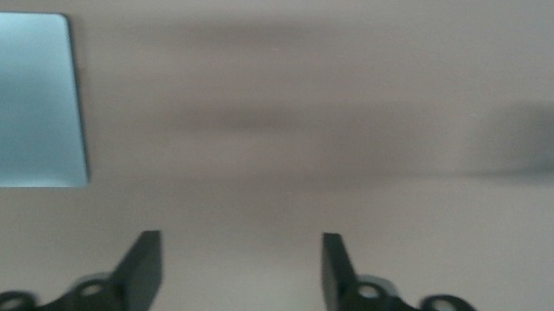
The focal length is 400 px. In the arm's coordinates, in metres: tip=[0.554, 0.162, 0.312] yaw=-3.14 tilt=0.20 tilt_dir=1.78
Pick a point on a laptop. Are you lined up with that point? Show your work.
Laptop: at (9, 100)
Where the gripper would land: (247, 76)
Offset right in the image: about -0.273 m
Offset up in the image: about -0.021 m
Image right, in the arm's axes = (cos(yaw), sin(yaw)) = (cos(-3.14), sin(-3.14)) = (-1.000, -0.002)
Image up, in the arm's axes = (-sin(yaw), cos(yaw)) = (0.002, -1.000)
Move = offset right * image right + offset up * image up = -0.273 * (-1.000, -0.002) + (-0.021) * (0.002, -1.000) = (0.273, 0.022) m
Target = tip + move = (0.554, 0.162) + (0.273, 0.022) = (0.827, 0.184) m
Distance to move = sqrt(0.273^2 + 0.022^2) = 0.274 m
Lined up (within 0.02 m)? 0.274 >= 0.02, so no
